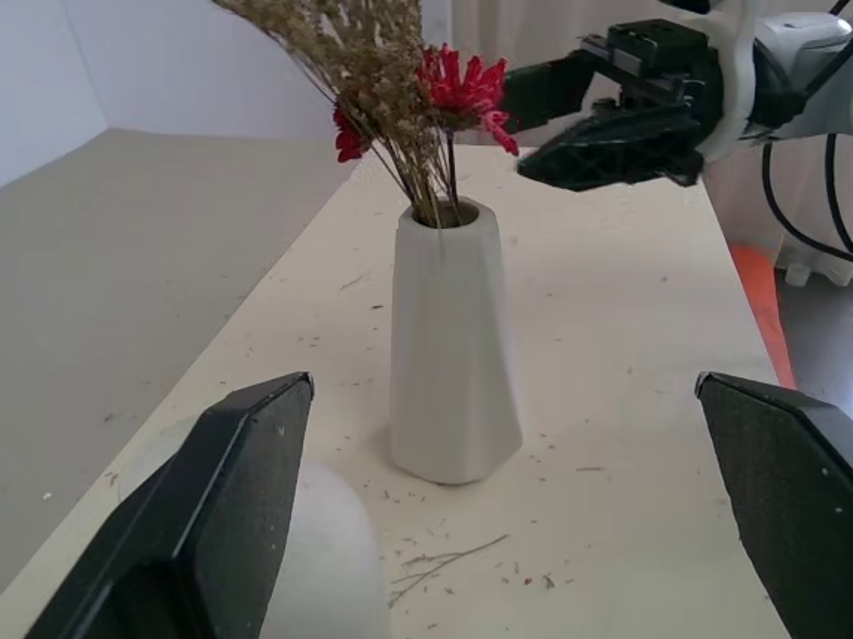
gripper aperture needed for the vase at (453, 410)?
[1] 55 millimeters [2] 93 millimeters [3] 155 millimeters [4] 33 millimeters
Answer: [1] 55 millimeters
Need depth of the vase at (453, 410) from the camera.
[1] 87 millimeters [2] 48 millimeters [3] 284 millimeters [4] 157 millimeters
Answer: [3] 284 millimeters
